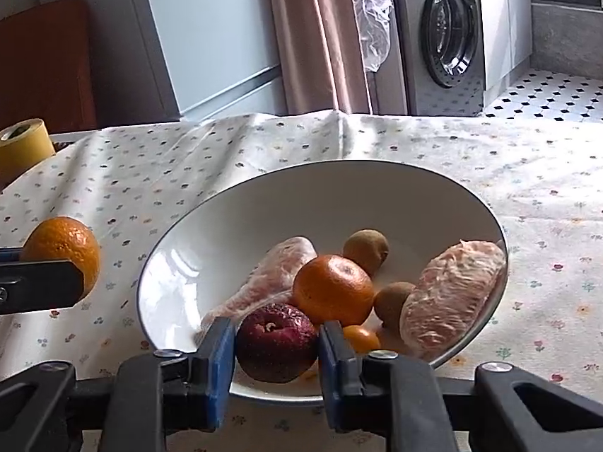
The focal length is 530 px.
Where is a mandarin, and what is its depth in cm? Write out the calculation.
Location: (333, 290)
Opposite edges: (304, 264), (364, 320)
Span in pixels = sqrt((364 - 304)^2 + (320 - 264)^2) = 82 px
Actual span: about 4.2 cm
Distance from the camera = focal length * actual span / span in pixels = 530 * 4.2 / 82 = 27.1 cm
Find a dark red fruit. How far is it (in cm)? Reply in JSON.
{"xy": [276, 341], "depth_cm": 12.4}
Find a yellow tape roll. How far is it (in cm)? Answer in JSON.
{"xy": [22, 148], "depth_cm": 57.1}
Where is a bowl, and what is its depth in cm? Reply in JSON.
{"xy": [336, 177], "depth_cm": 36.9}
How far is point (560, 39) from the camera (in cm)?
239.7
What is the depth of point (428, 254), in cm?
31.0
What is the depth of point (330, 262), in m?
0.272
